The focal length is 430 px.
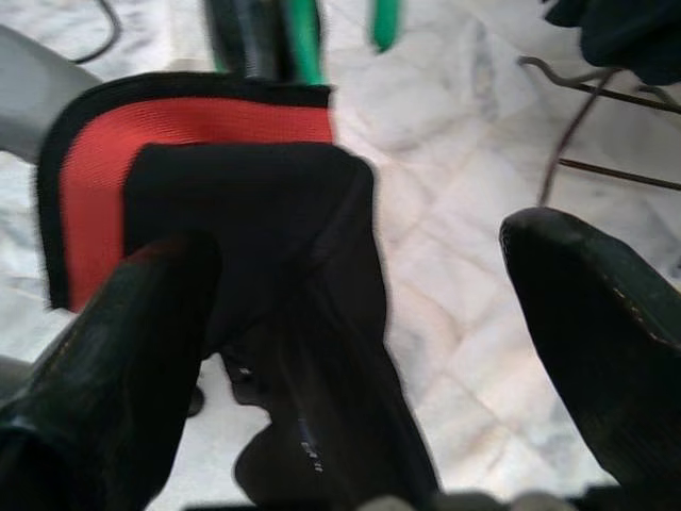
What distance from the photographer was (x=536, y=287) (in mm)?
87

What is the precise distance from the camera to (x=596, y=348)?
2.72 inches

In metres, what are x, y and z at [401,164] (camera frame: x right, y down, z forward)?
(0.152, -0.219, 1.086)

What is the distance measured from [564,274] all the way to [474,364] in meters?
0.938

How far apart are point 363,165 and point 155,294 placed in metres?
0.091

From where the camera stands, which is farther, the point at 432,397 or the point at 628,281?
the point at 432,397

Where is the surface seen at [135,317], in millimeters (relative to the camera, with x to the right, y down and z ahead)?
(-30, 10, 61)

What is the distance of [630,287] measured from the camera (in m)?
0.064

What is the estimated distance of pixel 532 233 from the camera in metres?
0.088

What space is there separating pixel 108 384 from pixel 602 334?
72 mm

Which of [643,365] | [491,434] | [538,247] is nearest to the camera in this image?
[643,365]

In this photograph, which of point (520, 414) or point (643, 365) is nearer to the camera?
point (643, 365)

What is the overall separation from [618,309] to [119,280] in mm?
76

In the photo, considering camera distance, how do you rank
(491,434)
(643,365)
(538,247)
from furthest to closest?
(491,434) > (538,247) > (643,365)

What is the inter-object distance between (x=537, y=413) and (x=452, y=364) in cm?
20.9

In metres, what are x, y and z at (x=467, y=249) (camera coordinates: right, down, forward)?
(0.302, -0.004, 1.029)

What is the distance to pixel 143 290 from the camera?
0.066m

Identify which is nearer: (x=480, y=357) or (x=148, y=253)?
(x=148, y=253)

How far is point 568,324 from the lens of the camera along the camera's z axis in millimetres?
76

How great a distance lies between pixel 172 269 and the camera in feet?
0.240

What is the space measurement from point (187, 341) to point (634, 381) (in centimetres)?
7.1

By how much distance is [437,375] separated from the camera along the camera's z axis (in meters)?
0.934

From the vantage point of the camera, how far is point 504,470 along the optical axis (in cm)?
88.5
